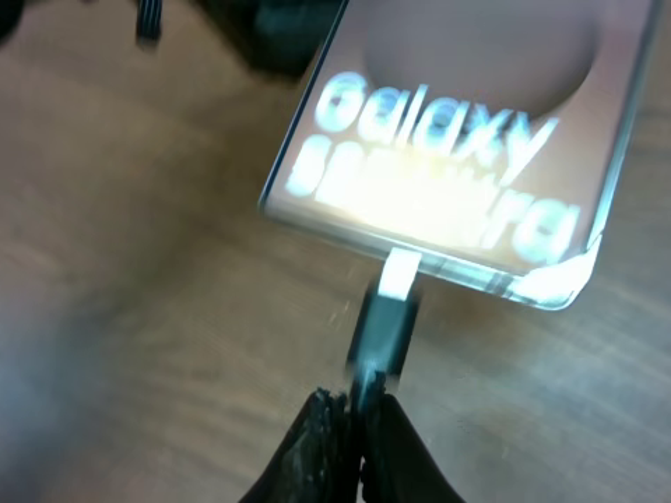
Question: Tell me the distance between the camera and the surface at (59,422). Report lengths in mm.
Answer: around 355 millimeters

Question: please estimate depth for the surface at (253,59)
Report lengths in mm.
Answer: around 176 millimeters

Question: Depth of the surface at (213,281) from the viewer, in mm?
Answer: around 351 millimeters

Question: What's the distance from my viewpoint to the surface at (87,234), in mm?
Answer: around 413 millimeters

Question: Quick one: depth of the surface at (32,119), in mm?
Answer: around 500 millimeters

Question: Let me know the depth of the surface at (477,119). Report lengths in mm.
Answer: around 106 millimeters

